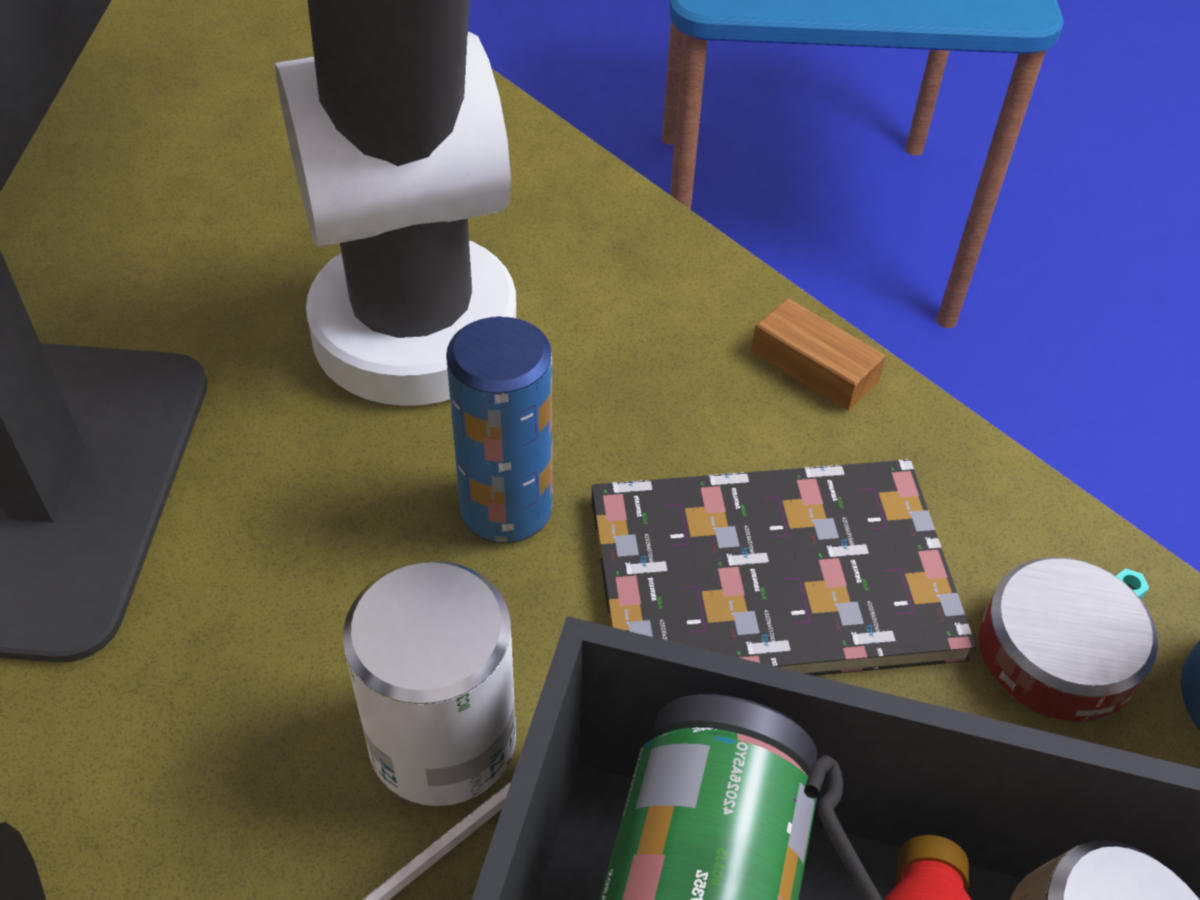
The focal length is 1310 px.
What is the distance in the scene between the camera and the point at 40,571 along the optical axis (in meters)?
0.71

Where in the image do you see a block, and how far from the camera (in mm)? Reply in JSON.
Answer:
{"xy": [818, 353], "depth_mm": 810}

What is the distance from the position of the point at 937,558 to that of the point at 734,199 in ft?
4.29

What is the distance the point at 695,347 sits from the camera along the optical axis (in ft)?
2.78

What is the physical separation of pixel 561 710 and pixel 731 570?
19.6 centimetres

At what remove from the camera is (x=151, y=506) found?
74.1cm

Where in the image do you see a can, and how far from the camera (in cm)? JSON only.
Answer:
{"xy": [1067, 639], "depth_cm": 67.0}

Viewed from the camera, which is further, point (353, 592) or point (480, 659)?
point (353, 592)

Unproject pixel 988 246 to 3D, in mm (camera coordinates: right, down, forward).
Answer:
(565, -296, 1905)

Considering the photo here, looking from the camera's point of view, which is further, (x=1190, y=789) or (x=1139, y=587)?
(x=1139, y=587)

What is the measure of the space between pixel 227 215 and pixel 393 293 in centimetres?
21.8

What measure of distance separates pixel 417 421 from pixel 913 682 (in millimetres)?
329

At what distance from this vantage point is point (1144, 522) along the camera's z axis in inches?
62.49

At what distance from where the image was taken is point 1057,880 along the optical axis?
0.49 m

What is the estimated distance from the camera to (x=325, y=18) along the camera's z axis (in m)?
0.60

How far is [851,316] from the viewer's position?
1804mm

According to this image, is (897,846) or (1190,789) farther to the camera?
(897,846)

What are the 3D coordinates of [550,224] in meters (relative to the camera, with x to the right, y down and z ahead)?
(-0.035, -0.158, 0.921)

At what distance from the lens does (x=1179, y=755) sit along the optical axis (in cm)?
66.9
